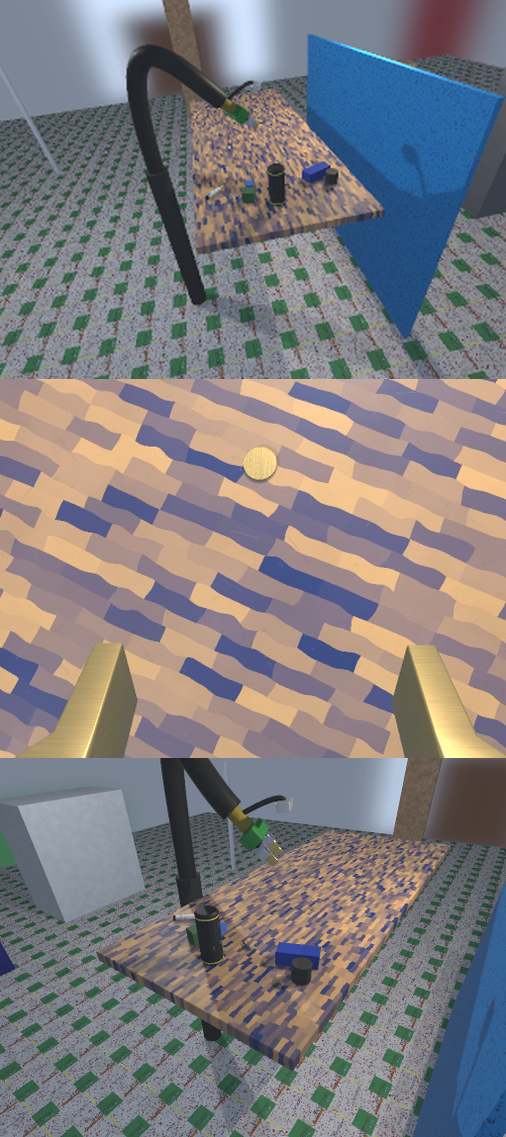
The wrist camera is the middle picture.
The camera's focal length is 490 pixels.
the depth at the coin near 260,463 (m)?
Roughly 0.286 metres
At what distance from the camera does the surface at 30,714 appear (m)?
Roughly 0.289 metres
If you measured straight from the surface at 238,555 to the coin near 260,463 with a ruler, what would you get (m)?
Roughly 0.057 metres
